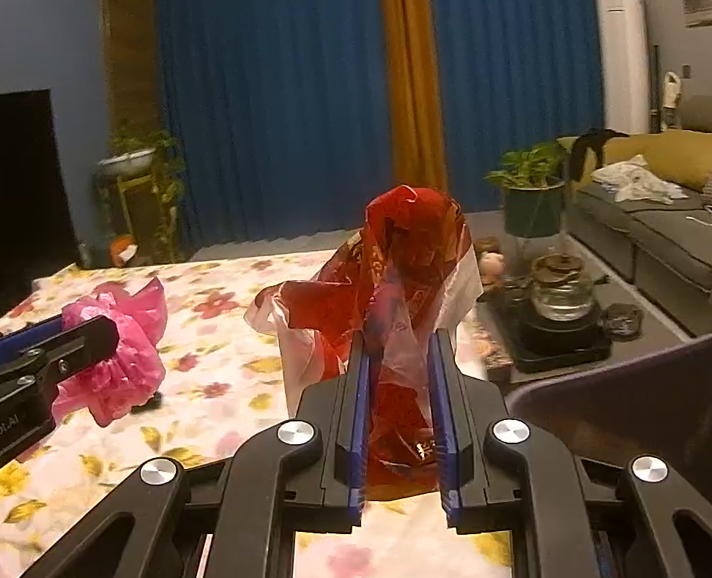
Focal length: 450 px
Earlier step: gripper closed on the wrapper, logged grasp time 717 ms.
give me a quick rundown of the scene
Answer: A gripper is holding a crumpled plastic wrapper over a surface with a floral cover, and another gripper at the left holds a bag. Behind that is a living room with curtains, potted plants and a sofa. A glass pot sits on a low stand near the sofa.
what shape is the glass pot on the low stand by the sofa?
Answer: Rounded, squat
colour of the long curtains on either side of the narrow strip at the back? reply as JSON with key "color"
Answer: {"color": "blue"}
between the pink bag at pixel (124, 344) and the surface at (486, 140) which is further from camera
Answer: In terms of distance to the camera, between the pink bag at pixel (124, 344) and the surface at (486, 140) the larger belongs to the surface at (486, 140).
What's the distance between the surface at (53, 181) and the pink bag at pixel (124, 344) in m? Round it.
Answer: The distance from the surface at (53, 181) to the pink bag at pixel (124, 344) is 1.9 metres.
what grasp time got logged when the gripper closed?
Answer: 717 ms
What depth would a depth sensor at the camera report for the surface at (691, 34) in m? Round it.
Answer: In this image, the depth of the surface at (691, 34) is roughly 2.0 metres.
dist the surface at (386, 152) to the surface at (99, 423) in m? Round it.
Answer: The surface at (386, 152) and the surface at (99, 423) are 3.1 metres apart.
